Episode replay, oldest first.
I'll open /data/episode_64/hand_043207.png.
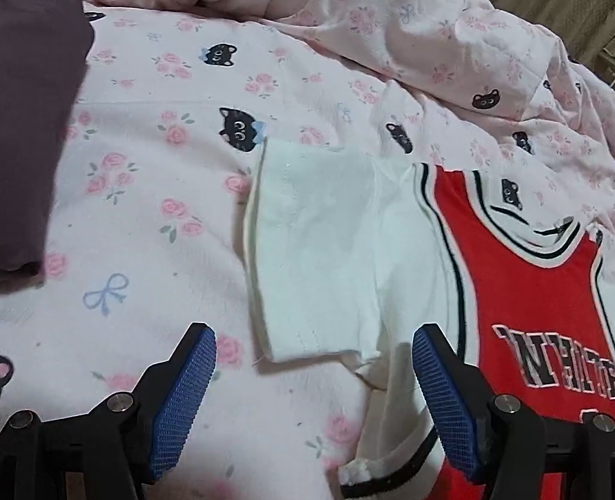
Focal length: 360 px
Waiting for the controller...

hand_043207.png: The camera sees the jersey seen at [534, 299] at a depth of 0.207 m.
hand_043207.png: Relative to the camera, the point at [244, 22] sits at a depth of 0.299 m.
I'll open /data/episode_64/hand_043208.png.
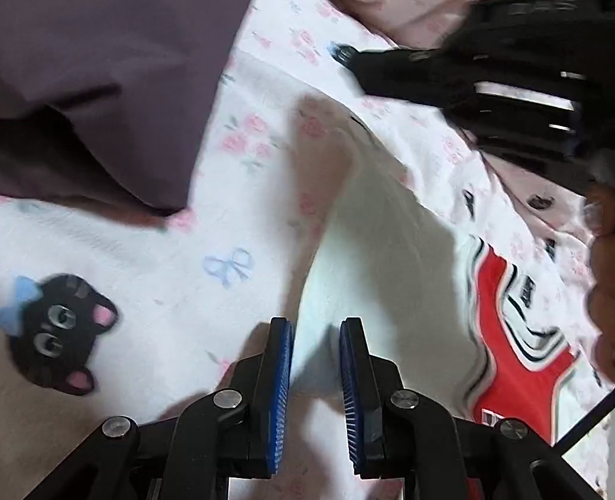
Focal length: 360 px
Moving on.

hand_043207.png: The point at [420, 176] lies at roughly 0.233 m from the camera.
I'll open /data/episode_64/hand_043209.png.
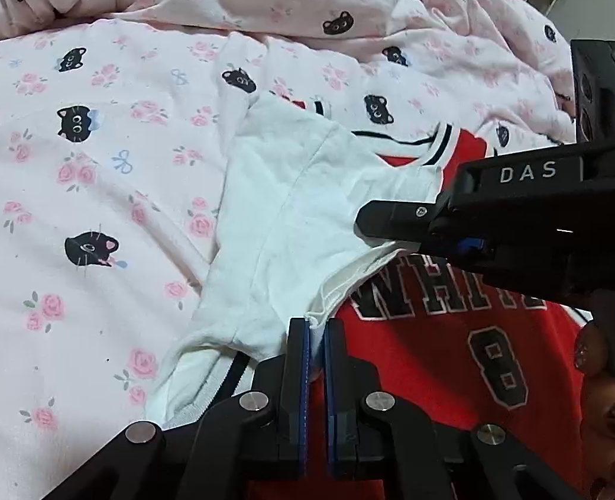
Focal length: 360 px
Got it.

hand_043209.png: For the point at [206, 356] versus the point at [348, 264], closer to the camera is the point at [206, 356].
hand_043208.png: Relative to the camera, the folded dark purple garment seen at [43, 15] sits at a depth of 0.052 m.
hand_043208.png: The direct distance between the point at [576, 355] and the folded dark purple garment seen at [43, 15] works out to 0.521 m.
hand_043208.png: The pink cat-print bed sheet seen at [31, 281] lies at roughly 0.070 m from the camera.
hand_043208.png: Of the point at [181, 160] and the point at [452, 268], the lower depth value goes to the point at [181, 160].
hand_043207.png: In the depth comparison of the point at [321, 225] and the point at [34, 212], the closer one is the point at [34, 212].
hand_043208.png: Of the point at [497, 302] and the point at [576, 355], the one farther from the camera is the point at [576, 355].
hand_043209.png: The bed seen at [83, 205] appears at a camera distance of 0.158 m.
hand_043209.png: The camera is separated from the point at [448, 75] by 0.346 m.
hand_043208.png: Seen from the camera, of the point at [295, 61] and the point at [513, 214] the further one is the point at [513, 214].
